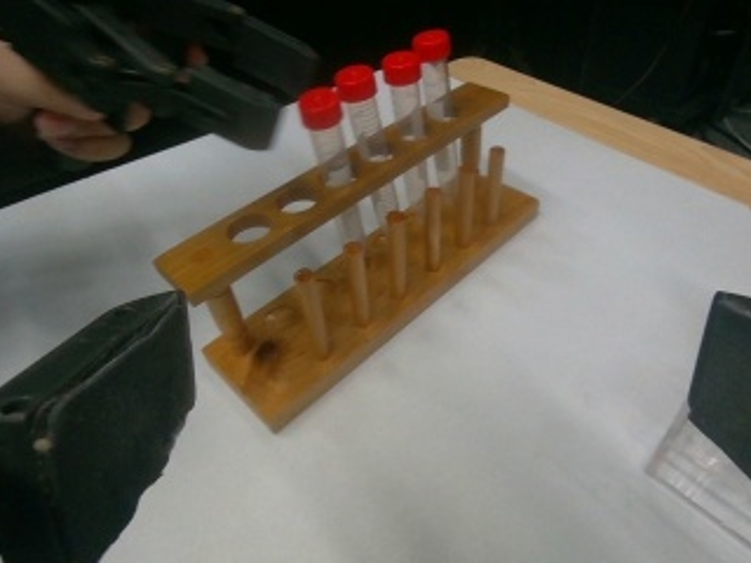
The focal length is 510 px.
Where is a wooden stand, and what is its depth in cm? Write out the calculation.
Position in the image: (285, 353)
Edge pixels: (205, 350), (501, 181)
Size in the image = sqrt((501 - 205)^2 + (350 - 181)^2) = 341 px
Actual size ≈ 20.6 cm
Distance from the camera = focal length * actual size / size in the image = 510 * 20.6 / 341 = 30.8 cm
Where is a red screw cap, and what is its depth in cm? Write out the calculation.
Position in the image: (318, 102)
Edge pixels: (315, 88), (324, 126)
Size in the image = sqrt((324 - 315)^2 + (126 - 88)^2) = 39 px
Actual size ≈ 1.9 cm
Distance from the camera = focal length * actual size / size in the image = 510 * 1.9 / 39 = 24.8 cm
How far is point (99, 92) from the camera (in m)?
0.197
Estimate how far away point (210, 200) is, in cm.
42.9
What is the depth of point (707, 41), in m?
1.384
